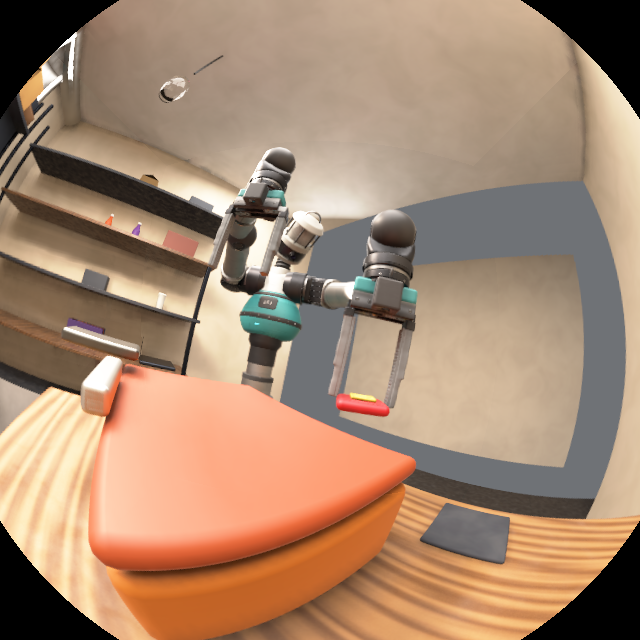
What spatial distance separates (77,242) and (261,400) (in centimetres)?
241.4

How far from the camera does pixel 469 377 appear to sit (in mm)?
2409

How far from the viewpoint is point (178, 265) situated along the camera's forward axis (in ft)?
5.706

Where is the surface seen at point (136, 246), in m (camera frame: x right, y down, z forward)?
(-1.501, -0.601, 1.369)

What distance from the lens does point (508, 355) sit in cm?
209.9

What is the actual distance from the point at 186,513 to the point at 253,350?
752mm

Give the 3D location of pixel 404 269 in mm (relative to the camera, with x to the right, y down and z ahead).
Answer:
(105, -63, 266)

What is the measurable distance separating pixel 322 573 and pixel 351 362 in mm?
3855

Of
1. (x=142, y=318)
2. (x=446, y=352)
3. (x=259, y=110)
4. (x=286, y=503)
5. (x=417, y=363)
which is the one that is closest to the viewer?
(x=286, y=503)

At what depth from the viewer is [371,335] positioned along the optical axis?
369.8 centimetres

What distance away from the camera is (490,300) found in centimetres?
242.3

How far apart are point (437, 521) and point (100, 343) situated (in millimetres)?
417

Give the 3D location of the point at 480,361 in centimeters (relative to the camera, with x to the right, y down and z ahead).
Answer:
(203.4, 52.6, 235.6)

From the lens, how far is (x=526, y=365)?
1.892 m

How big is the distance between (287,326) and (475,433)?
9.238ft

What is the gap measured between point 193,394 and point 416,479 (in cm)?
208.5

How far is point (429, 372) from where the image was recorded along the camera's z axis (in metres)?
2.832

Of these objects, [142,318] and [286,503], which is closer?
[286,503]

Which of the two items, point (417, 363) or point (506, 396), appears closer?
point (506, 396)

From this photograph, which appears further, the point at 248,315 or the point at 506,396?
the point at 506,396

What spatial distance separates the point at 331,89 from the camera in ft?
3.222

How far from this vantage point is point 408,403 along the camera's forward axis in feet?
9.572

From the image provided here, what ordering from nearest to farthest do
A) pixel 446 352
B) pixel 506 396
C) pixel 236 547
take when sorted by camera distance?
1. pixel 236 547
2. pixel 506 396
3. pixel 446 352
